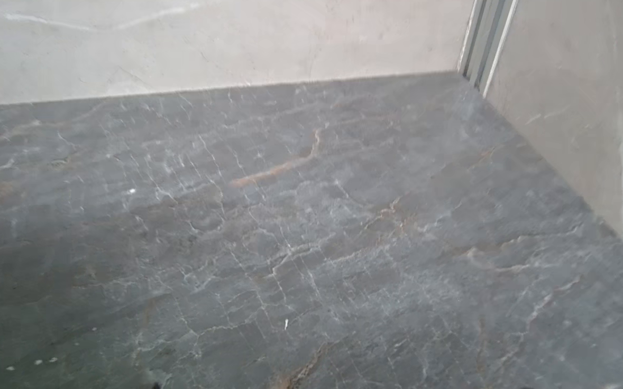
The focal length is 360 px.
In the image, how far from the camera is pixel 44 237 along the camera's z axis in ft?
0.896

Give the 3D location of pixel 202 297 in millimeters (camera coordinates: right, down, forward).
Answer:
(-68, 62, 233)

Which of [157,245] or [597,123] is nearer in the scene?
[157,245]

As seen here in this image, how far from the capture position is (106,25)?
397 mm

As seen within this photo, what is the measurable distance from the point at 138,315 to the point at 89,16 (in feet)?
1.044

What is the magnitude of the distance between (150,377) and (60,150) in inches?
9.60

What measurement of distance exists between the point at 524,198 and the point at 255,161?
236mm

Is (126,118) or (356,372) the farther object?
(126,118)

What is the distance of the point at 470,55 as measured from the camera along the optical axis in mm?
466

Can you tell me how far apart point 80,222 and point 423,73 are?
0.396 m

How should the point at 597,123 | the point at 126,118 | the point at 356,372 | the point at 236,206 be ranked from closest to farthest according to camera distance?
the point at 356,372 → the point at 236,206 → the point at 597,123 → the point at 126,118

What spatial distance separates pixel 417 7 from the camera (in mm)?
431

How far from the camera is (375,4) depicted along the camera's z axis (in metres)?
0.421

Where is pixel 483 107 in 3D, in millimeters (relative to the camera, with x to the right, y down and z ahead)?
(198, -93, 394)

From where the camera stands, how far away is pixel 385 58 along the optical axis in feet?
1.516

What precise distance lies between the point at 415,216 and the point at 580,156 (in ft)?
0.709

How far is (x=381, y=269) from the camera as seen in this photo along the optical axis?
242mm

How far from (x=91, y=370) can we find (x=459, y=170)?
30.0 centimetres

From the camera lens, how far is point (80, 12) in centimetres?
38.7

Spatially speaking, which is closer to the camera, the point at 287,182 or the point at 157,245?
the point at 157,245

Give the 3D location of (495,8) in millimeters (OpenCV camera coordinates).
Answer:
(228, -214, 424)

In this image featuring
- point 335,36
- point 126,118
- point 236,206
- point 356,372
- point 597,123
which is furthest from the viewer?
point 335,36

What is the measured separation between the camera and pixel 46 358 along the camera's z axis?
209 mm
